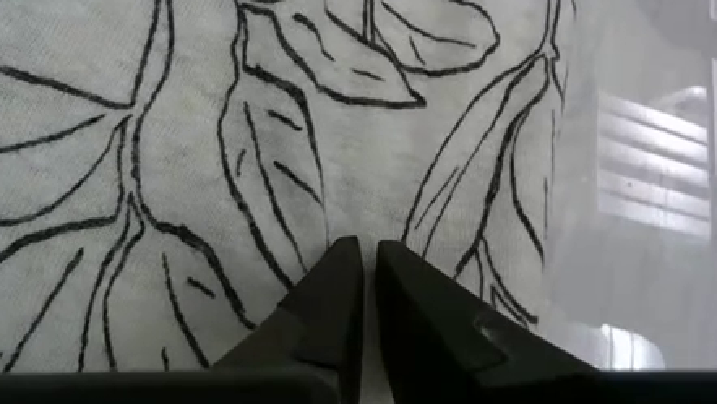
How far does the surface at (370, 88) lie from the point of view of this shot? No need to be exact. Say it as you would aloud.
eleven centimetres
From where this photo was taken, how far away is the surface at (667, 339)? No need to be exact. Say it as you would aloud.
fourteen centimetres
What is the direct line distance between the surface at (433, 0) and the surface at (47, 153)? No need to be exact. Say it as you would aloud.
eight centimetres
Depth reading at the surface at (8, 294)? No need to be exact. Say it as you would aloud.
eight centimetres
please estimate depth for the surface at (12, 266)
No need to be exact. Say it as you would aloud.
eight centimetres
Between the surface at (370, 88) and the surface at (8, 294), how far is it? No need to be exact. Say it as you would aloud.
eight centimetres
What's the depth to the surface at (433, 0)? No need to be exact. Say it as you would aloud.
twelve centimetres
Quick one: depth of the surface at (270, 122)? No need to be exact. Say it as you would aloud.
ten centimetres
